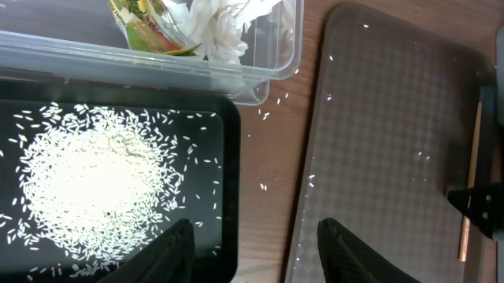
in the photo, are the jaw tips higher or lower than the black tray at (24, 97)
lower
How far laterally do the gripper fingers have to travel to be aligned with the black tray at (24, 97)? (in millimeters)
left: 212 mm
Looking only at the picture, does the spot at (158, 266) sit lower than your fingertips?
yes
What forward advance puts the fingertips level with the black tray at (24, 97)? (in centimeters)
approx. 16 cm
